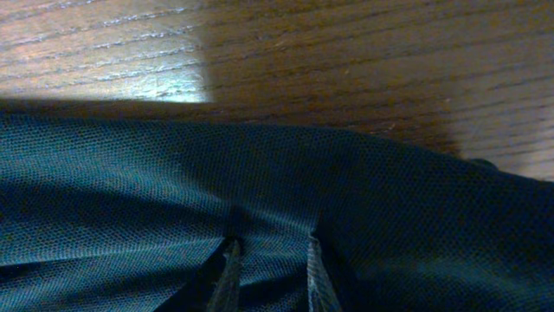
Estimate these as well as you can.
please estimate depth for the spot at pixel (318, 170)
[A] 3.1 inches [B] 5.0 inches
A
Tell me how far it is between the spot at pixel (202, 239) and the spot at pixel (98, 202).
1.3 inches.
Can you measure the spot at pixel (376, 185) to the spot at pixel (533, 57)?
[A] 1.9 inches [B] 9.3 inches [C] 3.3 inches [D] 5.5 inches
A
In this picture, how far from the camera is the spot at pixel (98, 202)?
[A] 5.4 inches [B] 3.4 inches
B
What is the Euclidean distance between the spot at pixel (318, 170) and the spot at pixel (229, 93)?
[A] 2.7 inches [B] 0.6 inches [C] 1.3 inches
C
